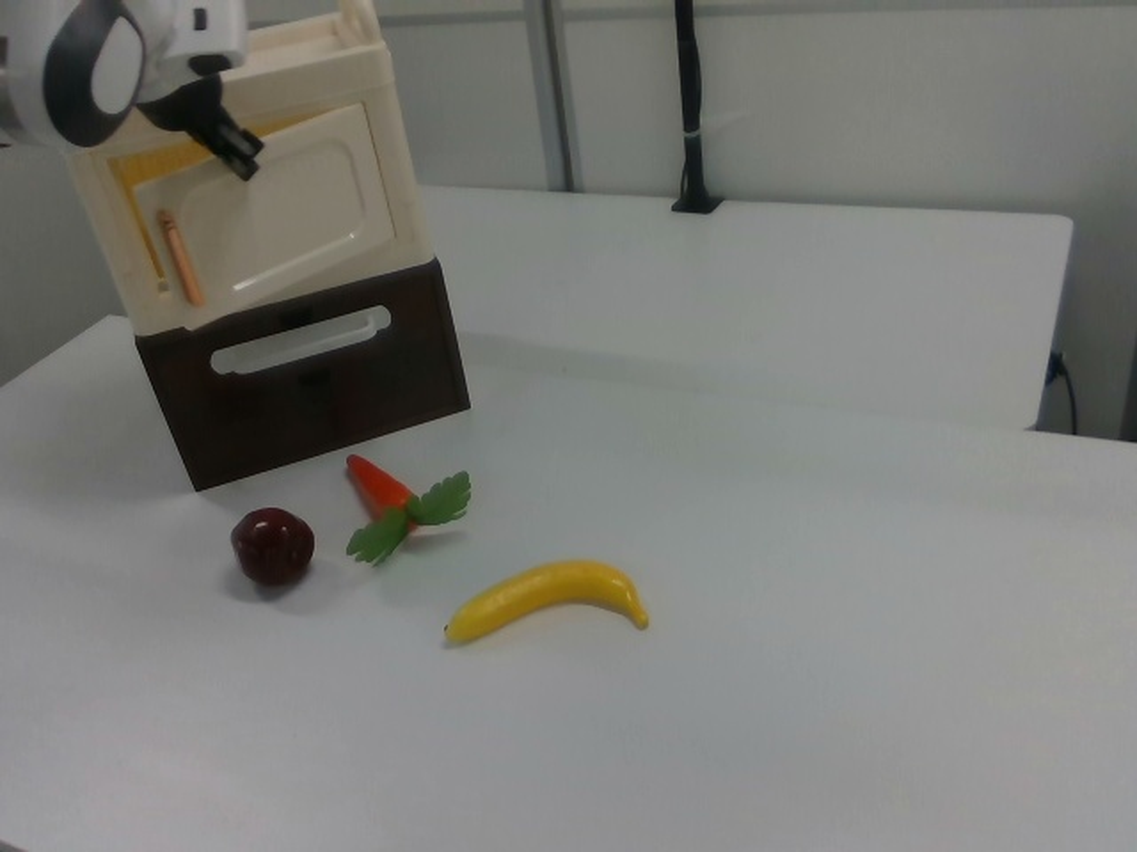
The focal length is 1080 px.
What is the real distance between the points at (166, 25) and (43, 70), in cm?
13.8
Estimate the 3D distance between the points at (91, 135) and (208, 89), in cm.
16.7
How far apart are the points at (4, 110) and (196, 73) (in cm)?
16.7
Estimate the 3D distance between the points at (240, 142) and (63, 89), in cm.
23.2
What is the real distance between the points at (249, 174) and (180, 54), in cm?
20.8
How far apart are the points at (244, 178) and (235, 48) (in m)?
0.215
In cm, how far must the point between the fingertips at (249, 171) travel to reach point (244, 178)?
1.5
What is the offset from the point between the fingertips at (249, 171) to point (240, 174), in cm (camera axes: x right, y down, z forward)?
-0.3, 0.8, -1.8
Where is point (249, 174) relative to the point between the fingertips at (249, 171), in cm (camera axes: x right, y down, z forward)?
0.5, 0.8, -1.8
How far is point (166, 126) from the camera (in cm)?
93.3
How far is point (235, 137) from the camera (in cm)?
96.5
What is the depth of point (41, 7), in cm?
73.5
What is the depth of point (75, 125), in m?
0.762
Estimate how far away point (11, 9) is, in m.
0.734
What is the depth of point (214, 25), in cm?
86.4
